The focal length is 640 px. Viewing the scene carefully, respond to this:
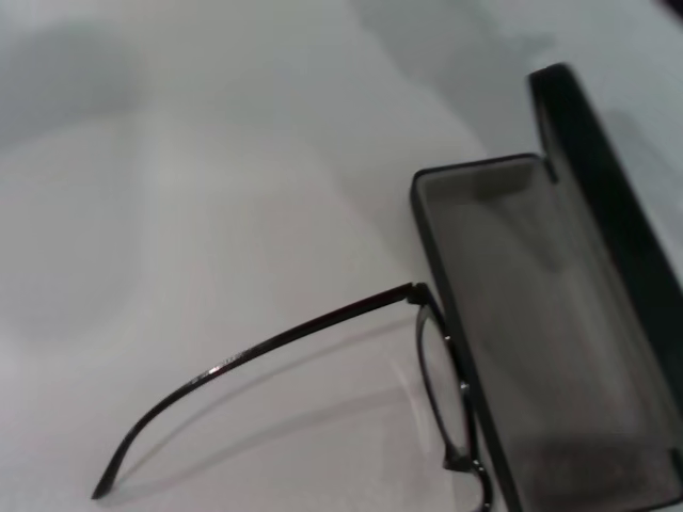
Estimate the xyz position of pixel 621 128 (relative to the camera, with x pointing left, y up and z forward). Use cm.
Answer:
(-13.2, 6.3, 31.6)

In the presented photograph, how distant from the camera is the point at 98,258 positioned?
28.1 cm

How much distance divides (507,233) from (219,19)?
179 millimetres

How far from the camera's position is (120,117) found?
306mm

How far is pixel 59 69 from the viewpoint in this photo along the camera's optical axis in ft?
1.014

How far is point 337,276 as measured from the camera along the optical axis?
0.926 feet

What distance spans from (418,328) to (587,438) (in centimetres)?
7.9

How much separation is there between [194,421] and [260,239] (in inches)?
3.23

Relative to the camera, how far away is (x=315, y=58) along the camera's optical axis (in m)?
0.324

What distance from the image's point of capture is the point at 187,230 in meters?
0.287

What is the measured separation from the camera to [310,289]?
280mm

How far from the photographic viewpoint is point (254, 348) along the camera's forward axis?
0.881ft

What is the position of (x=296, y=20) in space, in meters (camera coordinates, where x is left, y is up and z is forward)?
(0.027, 0.121, 0.332)

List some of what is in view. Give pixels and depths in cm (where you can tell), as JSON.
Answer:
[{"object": "glasses", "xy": [432, 353]}, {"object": "open case", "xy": [534, 321], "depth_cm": 27.3}]
